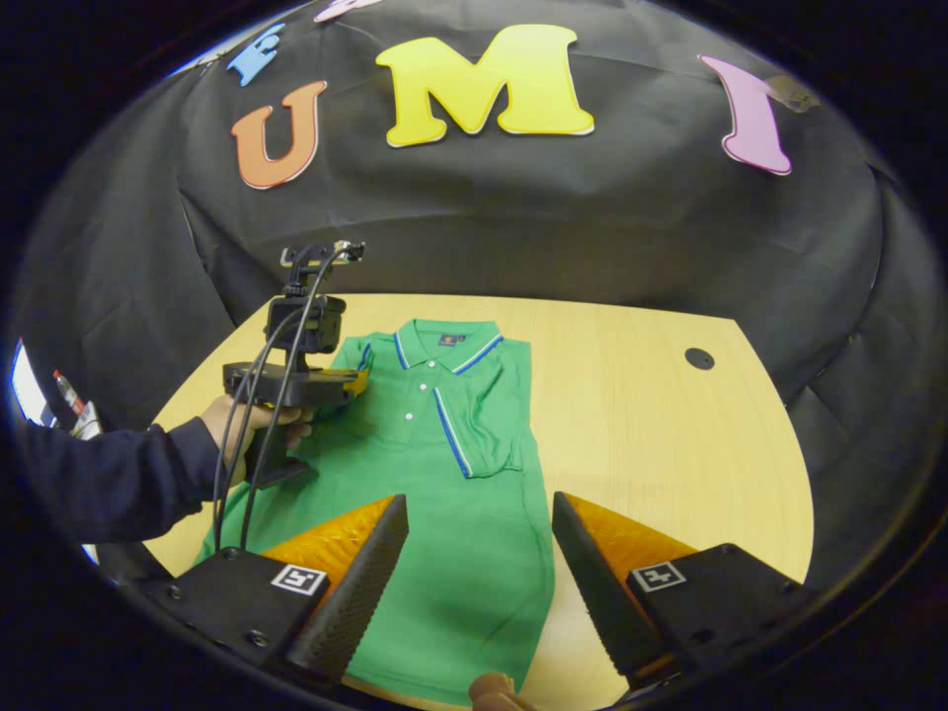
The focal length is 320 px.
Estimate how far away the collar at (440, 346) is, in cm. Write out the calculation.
Physical size ≈ 15.9 cm
Opposite edges: (395, 345), (491, 348)
Apparent size = √((491 − 395)² + (348 − 345)²) = 96 px
Distance = focal length × physical size / apparent size = 320 × 15.9 / 96 = 53.0 cm
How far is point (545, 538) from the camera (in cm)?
25.6
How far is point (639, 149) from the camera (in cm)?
33.1
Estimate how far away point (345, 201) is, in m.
0.523
